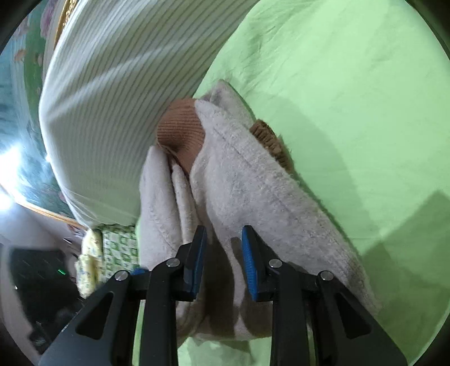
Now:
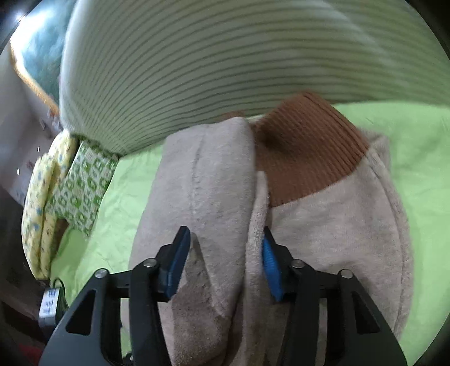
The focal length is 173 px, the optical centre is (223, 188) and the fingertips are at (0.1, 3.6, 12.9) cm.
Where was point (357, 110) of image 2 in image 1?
[200, 88]
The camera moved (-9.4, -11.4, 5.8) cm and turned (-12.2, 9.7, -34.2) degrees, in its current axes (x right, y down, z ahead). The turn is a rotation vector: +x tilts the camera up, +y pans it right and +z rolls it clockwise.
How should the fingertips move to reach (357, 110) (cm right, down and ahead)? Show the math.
In image 1: (200, 88)
Lens distortion: too large to triangulate
Depth by eye ≈ 11.9 cm
Right of the camera ≈ 13.4 cm
Down from the camera ≈ -7.7 cm
Offset = (right, down, depth) - fingertips = (13.4, -7.7, 11.9) - (0.1, 3.6, 12.9) = (13.3, -11.3, -1.0) cm
Between the fingers? no
